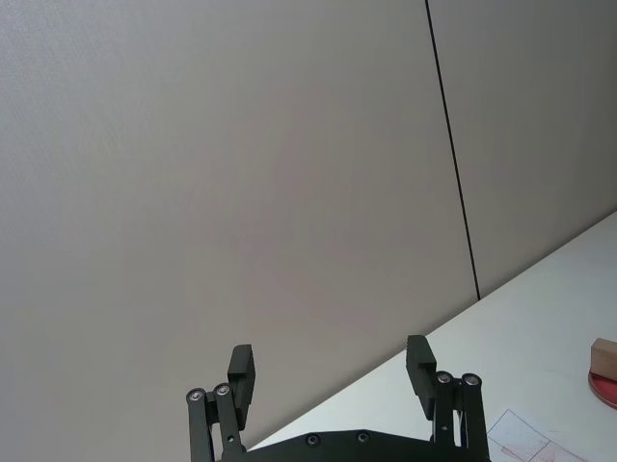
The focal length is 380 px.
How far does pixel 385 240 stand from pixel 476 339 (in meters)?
0.151

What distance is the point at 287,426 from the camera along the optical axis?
0.405m

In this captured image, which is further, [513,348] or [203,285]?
[513,348]

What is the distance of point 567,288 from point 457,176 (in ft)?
0.636

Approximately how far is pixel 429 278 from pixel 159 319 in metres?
0.341

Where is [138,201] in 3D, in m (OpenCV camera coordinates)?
(-0.149, -0.027, 0.332)

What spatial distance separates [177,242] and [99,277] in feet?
0.235

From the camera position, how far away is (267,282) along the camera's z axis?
402mm

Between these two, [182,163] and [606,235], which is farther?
[606,235]

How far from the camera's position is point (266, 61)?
0.367 m

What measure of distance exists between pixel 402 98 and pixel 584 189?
0.439m

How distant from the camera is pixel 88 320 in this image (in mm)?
328

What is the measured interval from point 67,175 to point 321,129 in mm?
241

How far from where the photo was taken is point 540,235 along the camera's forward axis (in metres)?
0.616

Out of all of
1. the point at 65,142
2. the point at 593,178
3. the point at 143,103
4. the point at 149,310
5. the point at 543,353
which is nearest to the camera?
the point at 65,142

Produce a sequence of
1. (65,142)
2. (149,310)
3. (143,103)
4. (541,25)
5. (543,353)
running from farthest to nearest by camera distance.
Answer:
(541,25), (543,353), (149,310), (143,103), (65,142)

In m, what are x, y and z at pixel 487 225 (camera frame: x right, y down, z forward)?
(0.262, -0.010, 0.550)

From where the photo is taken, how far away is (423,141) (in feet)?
1.553

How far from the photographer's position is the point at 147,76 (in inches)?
12.61

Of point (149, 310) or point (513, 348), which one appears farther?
point (513, 348)

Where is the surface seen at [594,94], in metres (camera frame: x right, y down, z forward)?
(0.484, -0.233, 0.634)

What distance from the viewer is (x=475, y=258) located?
0.548m

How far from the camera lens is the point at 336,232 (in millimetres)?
432
